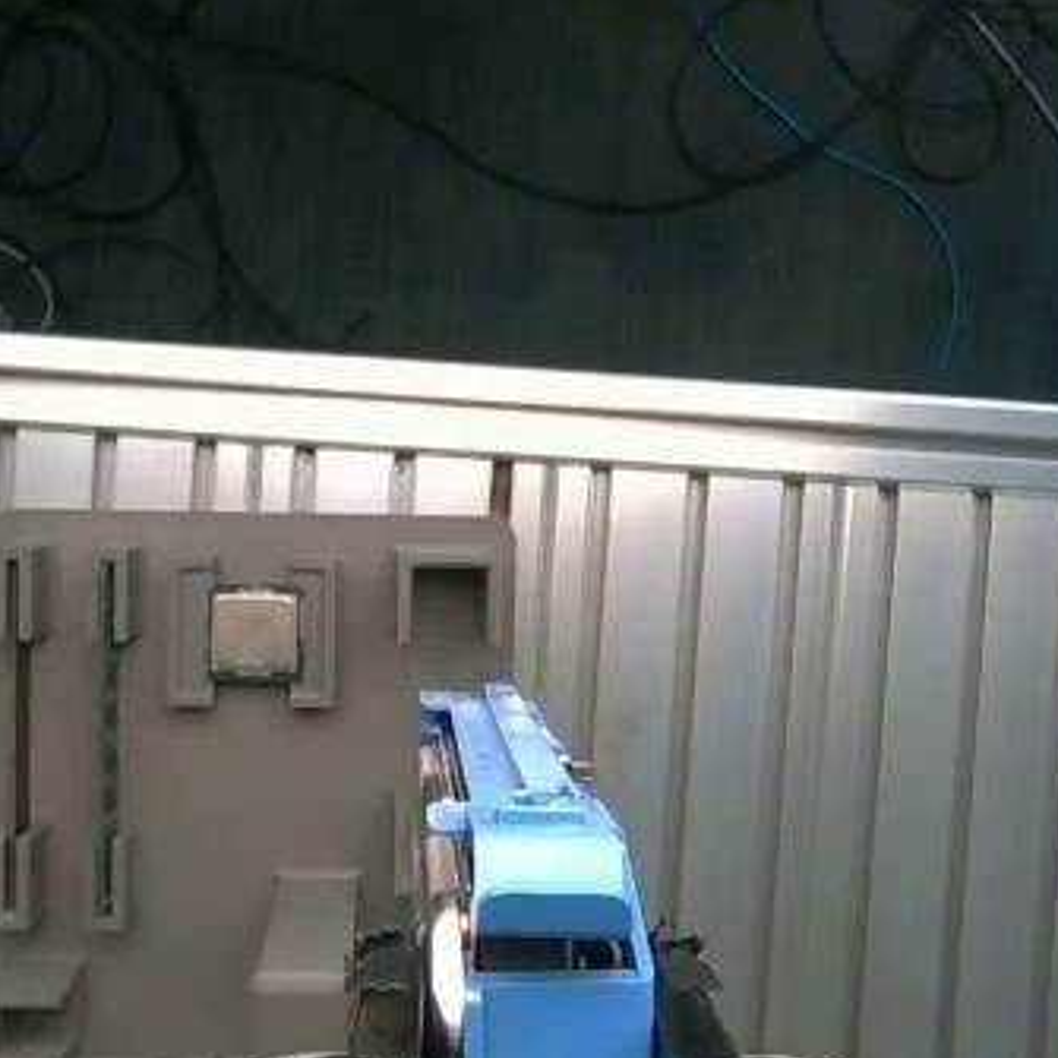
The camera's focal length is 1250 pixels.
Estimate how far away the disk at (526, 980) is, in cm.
13.5
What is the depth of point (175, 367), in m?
0.498
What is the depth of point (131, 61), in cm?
131.7
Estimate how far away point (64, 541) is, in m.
0.487
